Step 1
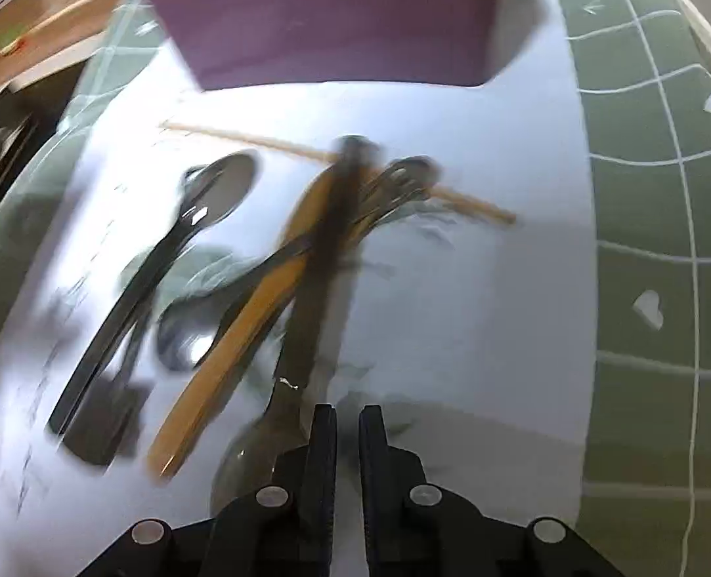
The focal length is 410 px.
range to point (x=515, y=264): 0.143 m.
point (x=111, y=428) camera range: 0.138 m.
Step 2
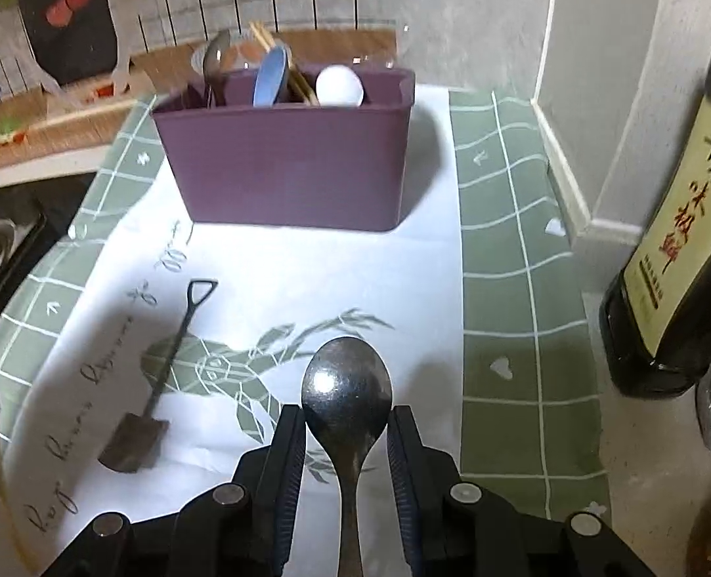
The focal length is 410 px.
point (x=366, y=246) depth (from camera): 0.300 m.
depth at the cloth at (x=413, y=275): 0.280 m.
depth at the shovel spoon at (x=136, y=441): 0.201 m.
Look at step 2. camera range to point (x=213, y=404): 0.220 m.
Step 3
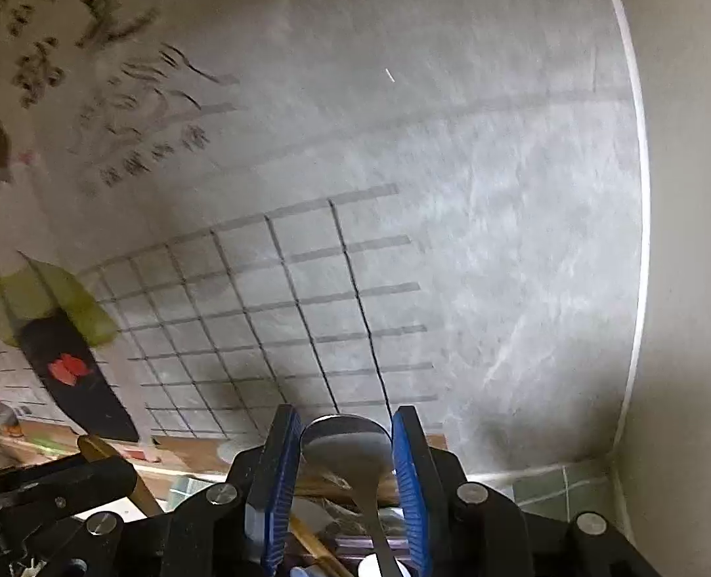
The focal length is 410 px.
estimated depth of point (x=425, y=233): 0.223 m.
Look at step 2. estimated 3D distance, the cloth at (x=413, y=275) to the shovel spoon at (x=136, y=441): 0.212 m.
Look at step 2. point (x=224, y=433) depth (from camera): 0.208 m.
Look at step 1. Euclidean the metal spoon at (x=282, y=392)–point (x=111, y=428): 0.079 m.
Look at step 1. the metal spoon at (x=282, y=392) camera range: 0.133 m.
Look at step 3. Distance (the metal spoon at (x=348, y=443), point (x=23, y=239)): 0.362 m.
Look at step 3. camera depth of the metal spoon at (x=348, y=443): 0.121 m.
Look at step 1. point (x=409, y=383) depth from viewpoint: 0.131 m.
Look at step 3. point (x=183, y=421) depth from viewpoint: 0.351 m.
